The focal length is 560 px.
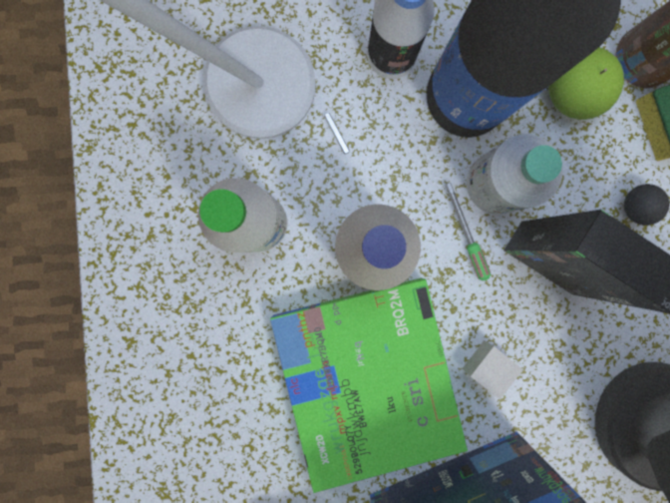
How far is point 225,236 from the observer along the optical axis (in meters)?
0.424

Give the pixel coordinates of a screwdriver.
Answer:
[472,246]

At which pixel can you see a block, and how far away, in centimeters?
(492, 369), 53.9 centimeters

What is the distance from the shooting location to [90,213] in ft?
1.896

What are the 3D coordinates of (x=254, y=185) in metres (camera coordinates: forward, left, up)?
(0.447, 0.063, 0.052)

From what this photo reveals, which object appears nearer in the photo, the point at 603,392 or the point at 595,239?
the point at 595,239

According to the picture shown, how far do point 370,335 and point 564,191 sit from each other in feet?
0.838

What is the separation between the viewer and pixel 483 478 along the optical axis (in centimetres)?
51.1

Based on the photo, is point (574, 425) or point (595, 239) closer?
point (595, 239)

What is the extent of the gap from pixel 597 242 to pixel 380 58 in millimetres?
265

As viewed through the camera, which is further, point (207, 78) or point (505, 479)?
point (207, 78)

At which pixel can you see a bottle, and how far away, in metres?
[515,175], 0.462 metres

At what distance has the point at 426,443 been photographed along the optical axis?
54.3cm

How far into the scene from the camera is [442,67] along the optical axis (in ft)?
1.594

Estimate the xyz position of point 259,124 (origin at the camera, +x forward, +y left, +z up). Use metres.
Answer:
(0.559, 0.074, 0.125)

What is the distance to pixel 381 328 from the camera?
0.543 metres

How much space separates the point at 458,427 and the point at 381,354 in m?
0.105

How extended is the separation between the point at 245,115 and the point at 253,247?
172 mm

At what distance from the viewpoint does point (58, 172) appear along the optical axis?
1374 millimetres

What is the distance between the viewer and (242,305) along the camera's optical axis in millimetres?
578
